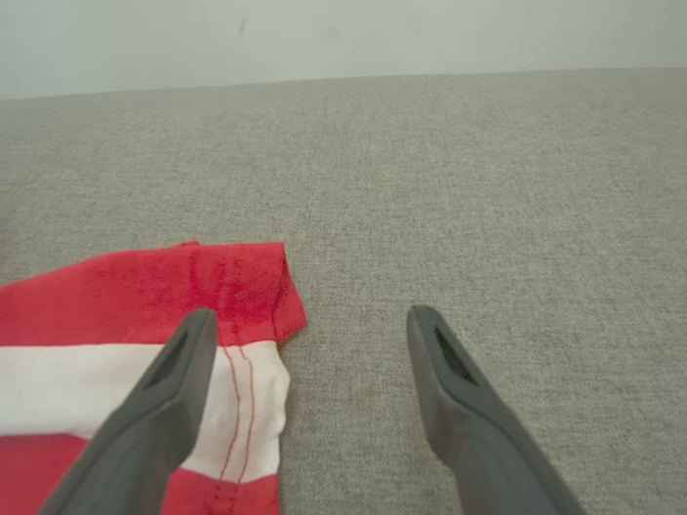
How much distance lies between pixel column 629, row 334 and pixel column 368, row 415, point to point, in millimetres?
Around 92 mm.
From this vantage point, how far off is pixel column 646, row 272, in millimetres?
Around 181 mm.
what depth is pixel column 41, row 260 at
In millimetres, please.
Around 200 mm.
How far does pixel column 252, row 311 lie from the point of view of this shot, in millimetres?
Around 148 mm.
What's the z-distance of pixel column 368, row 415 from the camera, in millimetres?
Around 140 mm.
